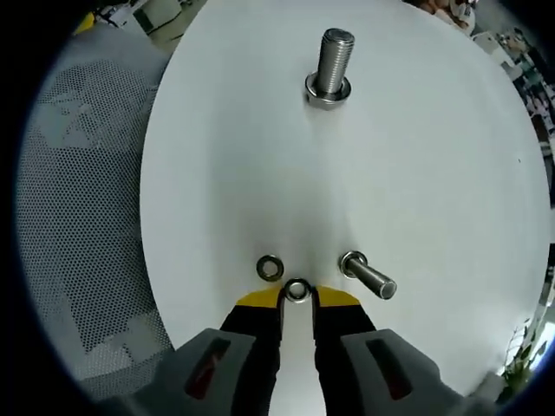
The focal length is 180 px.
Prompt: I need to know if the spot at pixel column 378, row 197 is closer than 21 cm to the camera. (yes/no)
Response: yes

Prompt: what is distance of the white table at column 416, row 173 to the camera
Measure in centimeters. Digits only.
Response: 13.2

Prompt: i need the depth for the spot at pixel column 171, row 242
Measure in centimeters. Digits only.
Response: 13.3

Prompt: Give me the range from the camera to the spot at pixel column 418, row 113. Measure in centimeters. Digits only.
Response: 13.7

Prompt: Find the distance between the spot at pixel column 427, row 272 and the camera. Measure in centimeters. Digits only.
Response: 12.4

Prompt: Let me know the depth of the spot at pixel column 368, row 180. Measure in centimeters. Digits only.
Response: 13.2

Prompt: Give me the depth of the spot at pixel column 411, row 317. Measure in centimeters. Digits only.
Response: 12.1

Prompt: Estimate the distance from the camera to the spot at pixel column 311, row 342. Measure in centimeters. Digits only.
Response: 12.3

